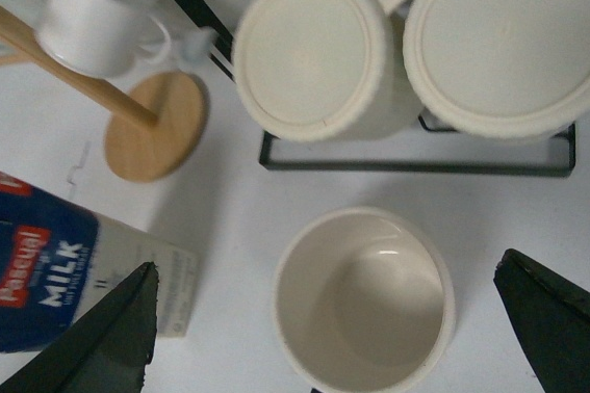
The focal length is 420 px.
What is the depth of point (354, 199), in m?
0.31
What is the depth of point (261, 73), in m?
0.18
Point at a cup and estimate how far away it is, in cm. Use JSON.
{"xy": [364, 303], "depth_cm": 27.9}
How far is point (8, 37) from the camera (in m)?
0.30
